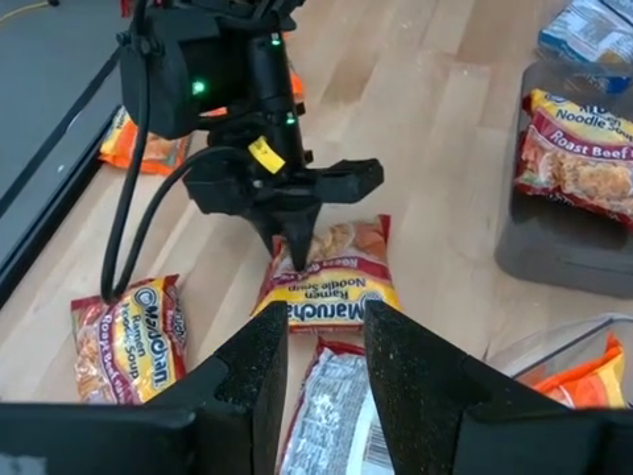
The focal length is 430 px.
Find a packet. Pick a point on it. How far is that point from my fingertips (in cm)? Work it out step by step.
Where the fingertips would meet: pixel (324, 316), depth ~ 11.0 cm
Packet: pixel (129, 334), depth ~ 37.5 cm
Ahead = object depth - fingertip depth = 37.5 - 11.0 = 26.5 cm
Right of the fingertips ~ -14.6 cm
Down from the fingertips ~ 6.3 cm
Straight-line distance = sqrt(ahead**2 + right**2 + down**2) = sqrt(26.5**2 + (-14.6)**2 + 6.3**2) = 30.9 cm
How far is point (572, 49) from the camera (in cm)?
45.6
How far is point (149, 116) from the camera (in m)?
0.289
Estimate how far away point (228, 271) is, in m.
0.438
